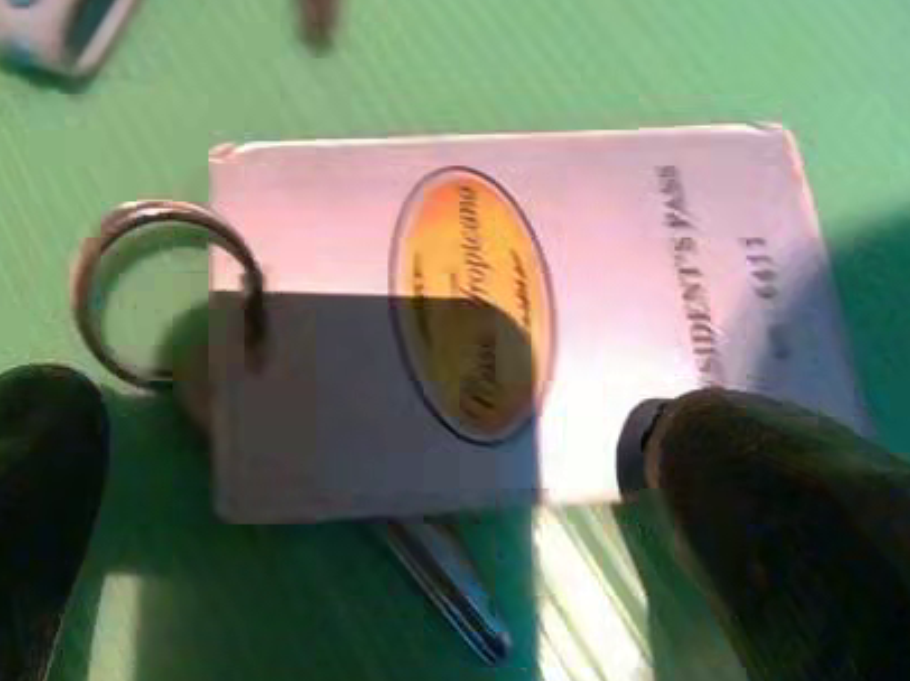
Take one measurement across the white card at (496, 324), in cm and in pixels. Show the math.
Physical span ≈ 7.7 cm
Opposite edges: (211, 335), (836, 311)
Apparent span = √((836 − 211)² + (335 − 311)²) = 625 px
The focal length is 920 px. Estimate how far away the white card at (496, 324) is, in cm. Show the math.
Distance from the camera = focal length × physical span ÷ apparent span = 920 × 7.7 ÷ 625 = 11.3 cm
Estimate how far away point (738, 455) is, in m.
0.08
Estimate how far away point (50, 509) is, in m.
0.08
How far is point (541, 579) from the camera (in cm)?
10.7
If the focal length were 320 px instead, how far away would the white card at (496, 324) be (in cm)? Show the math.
Distance from the camera = focal length × physical span ÷ apparent span = 320 × 7.7 ÷ 625 = 3.9 cm
